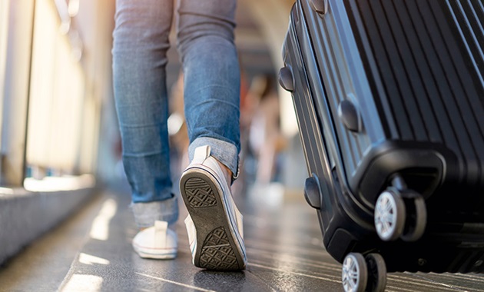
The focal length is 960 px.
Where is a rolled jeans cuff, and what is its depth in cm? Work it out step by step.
Location: (218, 152)
Opposite edges: (193, 141), (238, 162)
Apparent size = √((238 - 193)² + (162 - 141)²) = 50 px
True size ≈ 8.2 cm
Distance = focal length × true size / apparent size = 960 × 8.2 / 50 = 157.4 cm
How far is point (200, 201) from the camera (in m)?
1.536
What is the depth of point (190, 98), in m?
1.657
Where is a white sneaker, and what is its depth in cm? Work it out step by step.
Location: (212, 215)
Opposite edges: (197, 149), (224, 269)
Apparent size = √((224 - 197)² + (269 - 149)²) = 123 px
True size ≈ 19.9 cm
Distance = focal length × true size / apparent size = 960 × 19.9 / 123 = 155.3 cm
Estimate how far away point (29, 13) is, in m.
2.057
